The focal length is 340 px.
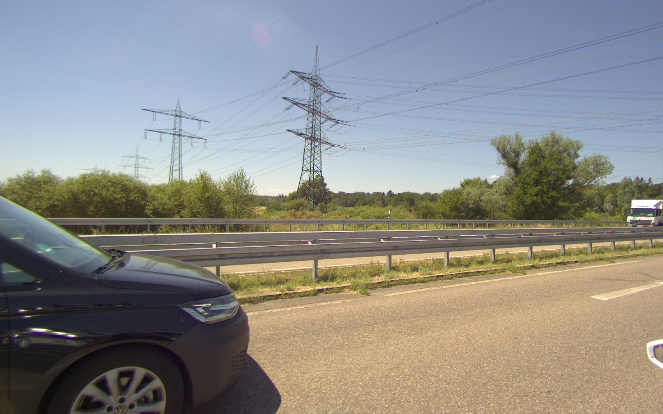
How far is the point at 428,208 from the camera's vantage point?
184ft

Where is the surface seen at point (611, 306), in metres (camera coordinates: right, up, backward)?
(4.56, -1.53, -5.59)

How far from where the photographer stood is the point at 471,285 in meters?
6.79

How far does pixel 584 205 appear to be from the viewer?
54479 millimetres

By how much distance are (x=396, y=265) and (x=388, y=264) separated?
0.32 meters

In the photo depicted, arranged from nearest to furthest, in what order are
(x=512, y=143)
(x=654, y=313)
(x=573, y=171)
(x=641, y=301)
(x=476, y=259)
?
(x=654, y=313)
(x=641, y=301)
(x=476, y=259)
(x=573, y=171)
(x=512, y=143)

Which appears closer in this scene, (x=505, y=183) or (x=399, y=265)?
(x=399, y=265)

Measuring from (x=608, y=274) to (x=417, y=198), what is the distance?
53211mm

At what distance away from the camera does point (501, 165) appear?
62032 mm

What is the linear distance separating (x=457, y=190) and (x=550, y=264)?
4914 centimetres

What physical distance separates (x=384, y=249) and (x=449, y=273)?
1.66m

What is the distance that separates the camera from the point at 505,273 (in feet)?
26.7

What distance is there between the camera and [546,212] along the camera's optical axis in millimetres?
50966

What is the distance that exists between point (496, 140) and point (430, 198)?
14501 millimetres

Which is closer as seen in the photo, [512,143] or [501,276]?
[501,276]

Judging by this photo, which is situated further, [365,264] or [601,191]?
[601,191]

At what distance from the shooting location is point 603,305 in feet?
18.5

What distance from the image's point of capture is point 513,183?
64541 mm

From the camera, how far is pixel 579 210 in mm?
55764

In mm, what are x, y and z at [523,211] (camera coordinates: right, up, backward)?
(29264, -306, -52566)

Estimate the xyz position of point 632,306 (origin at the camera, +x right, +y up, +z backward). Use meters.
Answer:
(4.89, -1.53, -5.57)

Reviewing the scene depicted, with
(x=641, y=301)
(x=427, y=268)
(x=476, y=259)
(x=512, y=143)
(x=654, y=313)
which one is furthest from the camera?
(x=512, y=143)

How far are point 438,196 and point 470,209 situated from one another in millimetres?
5701
